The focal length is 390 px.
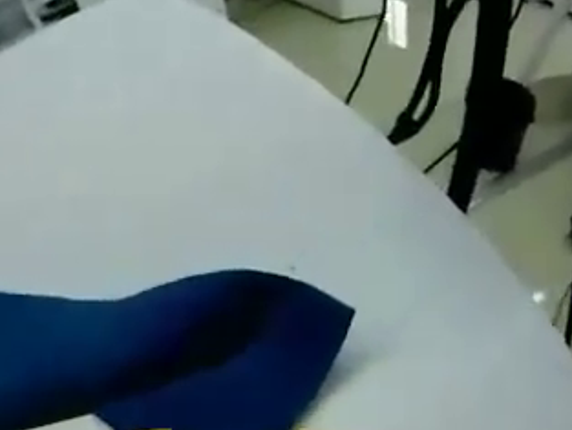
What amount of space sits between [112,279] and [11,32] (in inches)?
88.66

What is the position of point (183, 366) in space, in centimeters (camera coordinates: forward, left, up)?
(14.0, 3.9, -6.0)

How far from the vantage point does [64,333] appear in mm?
148

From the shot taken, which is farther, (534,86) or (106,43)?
(534,86)

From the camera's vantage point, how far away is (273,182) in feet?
0.695

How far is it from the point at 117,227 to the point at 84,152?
10.5 centimetres

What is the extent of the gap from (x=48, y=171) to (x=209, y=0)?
7.182 ft

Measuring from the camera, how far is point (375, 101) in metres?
1.783

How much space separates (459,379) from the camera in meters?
0.125

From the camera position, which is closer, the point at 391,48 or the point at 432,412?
the point at 432,412

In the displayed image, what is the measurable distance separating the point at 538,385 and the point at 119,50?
20.54 inches

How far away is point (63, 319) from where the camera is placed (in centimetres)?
15.6

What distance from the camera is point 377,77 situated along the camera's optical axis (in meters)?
1.944

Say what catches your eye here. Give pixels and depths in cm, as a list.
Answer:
- white table (163, 97): 30.7 cm
- blue sleeve (92, 359): 13.7 cm

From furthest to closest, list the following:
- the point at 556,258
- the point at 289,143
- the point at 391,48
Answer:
the point at 391,48, the point at 556,258, the point at 289,143

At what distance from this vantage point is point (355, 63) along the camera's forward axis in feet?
6.759

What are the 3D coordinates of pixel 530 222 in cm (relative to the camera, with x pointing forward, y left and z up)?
(120.1, -88.9, -0.2)

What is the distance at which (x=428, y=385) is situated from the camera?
126 mm
